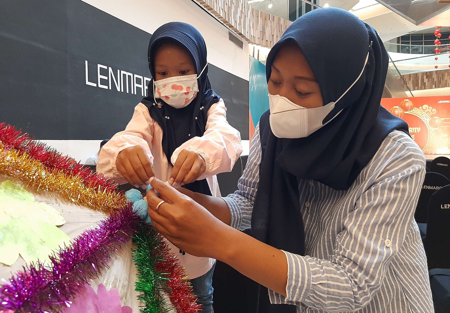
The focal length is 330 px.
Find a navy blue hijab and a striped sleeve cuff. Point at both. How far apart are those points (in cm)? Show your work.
Navy blue hijab: at (192, 112), depth ≈ 89.3 cm
Striped sleeve cuff: at (295, 281), depth ≈ 56.7 cm
Difference in the image plane ≈ 39.0 cm
Depth difference = 89.3 − 56.7 = 32.6 cm
Straight-line distance = √(difference in the image plane² + depth difference²) = √(39.0² + 32.6²) = 50.8 cm
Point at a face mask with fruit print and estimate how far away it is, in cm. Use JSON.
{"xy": [177, 90], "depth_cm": 82.3}
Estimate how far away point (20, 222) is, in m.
0.371
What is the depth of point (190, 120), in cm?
87.3
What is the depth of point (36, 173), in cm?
42.2
